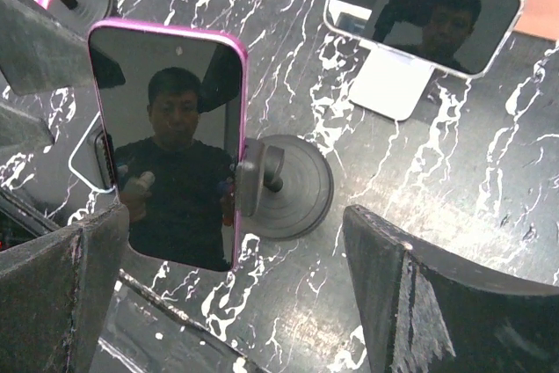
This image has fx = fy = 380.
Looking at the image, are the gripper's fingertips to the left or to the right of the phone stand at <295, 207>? left
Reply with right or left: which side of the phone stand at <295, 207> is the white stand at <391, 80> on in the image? right
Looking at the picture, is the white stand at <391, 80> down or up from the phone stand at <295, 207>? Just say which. up
